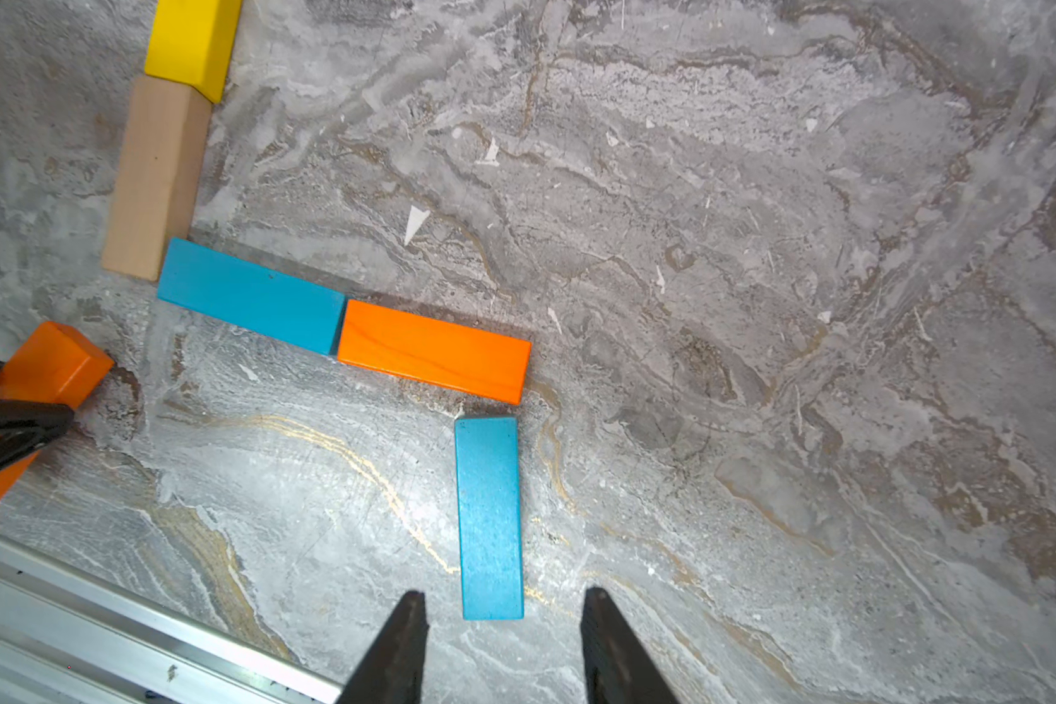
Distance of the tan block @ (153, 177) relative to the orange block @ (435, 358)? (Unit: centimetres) Roughly 16.7 cm.
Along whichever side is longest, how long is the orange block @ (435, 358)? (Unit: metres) Probably 0.088 m.
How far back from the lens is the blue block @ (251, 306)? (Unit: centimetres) Somewhere near 20.3 cm.
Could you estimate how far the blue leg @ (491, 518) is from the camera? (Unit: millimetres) About 192 mm.
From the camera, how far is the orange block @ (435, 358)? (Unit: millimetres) Approximately 195 mm.
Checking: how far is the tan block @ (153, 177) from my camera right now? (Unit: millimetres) It's about 210 mm away.
